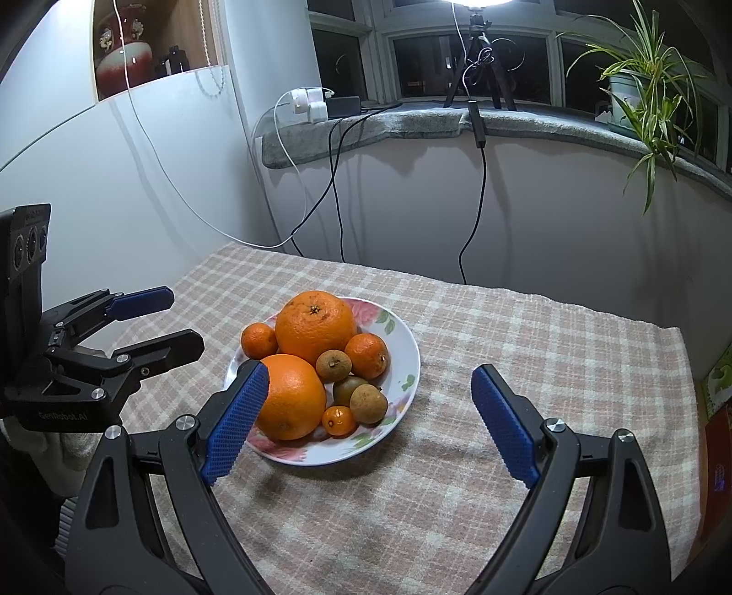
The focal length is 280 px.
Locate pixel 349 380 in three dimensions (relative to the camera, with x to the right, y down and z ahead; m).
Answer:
(-0.015, 0.072, 0.216)

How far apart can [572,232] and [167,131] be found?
72.5 cm

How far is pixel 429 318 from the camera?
0.303 metres

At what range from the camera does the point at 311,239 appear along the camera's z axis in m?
0.644

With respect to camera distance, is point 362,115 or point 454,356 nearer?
point 454,356

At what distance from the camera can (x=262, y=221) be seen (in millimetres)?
648

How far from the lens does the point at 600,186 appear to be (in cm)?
28.3

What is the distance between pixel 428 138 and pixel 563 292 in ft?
1.141

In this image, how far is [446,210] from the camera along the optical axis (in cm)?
44.6

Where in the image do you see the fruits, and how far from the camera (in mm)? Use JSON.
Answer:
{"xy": [334, 366], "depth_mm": 207}

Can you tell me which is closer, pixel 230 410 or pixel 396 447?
pixel 230 410

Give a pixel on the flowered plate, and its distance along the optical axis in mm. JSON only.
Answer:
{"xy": [403, 339], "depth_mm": 248}

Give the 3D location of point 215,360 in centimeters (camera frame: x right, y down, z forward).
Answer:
(-18.3, 8.5, 29.6)

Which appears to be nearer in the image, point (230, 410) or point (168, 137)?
point (230, 410)

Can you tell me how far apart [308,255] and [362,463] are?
561 mm

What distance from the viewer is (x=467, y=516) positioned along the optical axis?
139 mm

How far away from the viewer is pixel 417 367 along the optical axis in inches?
8.54

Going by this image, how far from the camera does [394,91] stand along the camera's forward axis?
3.215ft

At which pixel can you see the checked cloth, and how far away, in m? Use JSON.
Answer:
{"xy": [526, 348], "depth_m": 0.246}

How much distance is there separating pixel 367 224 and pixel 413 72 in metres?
0.888
